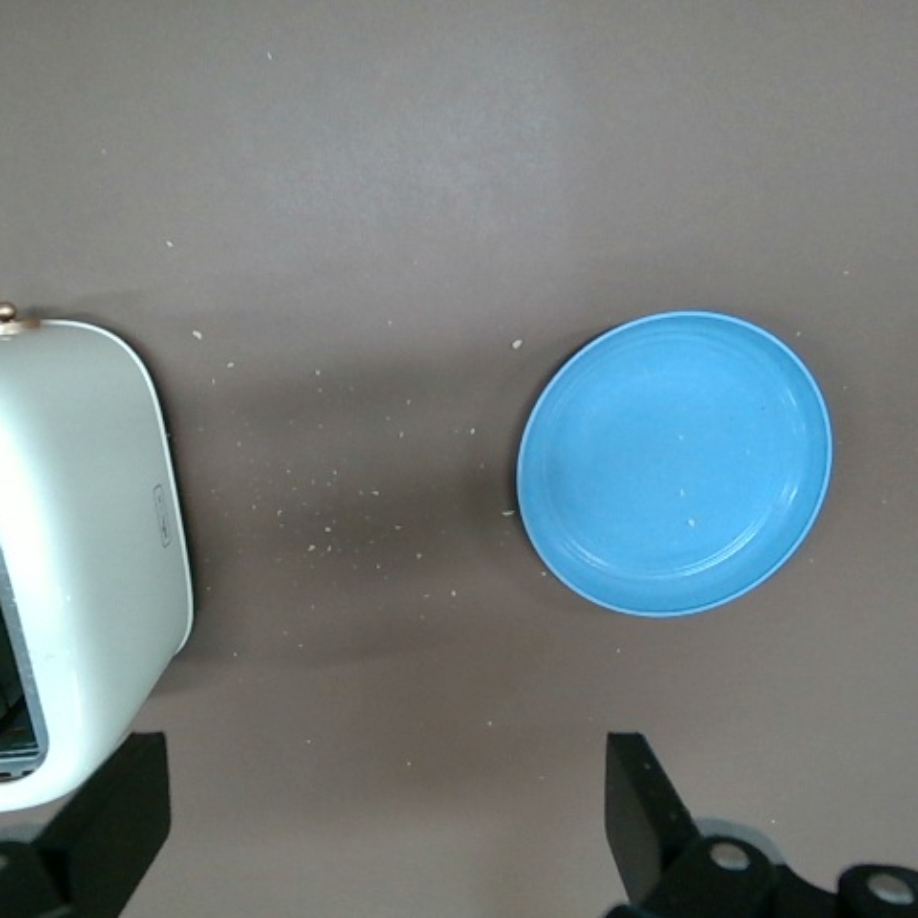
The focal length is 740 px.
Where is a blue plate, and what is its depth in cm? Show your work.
Position in the image: (679, 448)
Edges: (519, 463), (830, 463)
Span in pixels = 830 - 519 = 311 px
Physical span ≈ 19.8 cm
Distance from the camera = focal length * physical span / span in pixels = 740 * 19.8 / 311 = 47.1 cm
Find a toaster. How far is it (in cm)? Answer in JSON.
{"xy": [2, 450], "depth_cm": 31.4}
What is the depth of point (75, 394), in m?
0.372
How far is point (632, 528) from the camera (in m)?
0.490
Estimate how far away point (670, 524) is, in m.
0.490
